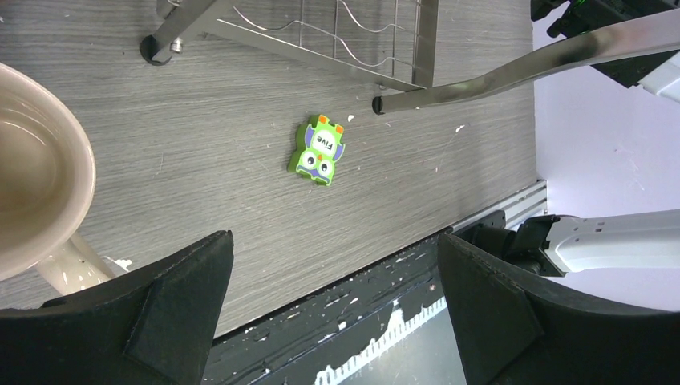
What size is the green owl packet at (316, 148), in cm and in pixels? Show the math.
Real size ~ 6.9 cm
Opposite edges: (306, 177), (328, 120)
Apparent size = sqrt((328 - 306)**2 + (177 - 120)**2) = 61 px
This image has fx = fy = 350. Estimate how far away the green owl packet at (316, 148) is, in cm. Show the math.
Distance from the camera = focal length * real size / apparent size = 350 * 6.9 / 61 = 39.6 cm
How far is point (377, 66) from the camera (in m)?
0.443
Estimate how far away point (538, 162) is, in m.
0.773
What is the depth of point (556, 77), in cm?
71.2
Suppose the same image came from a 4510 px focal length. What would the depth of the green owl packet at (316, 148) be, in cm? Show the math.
Distance from the camera = focal length * real size / apparent size = 4510 * 6.9 / 61 = 510.1 cm
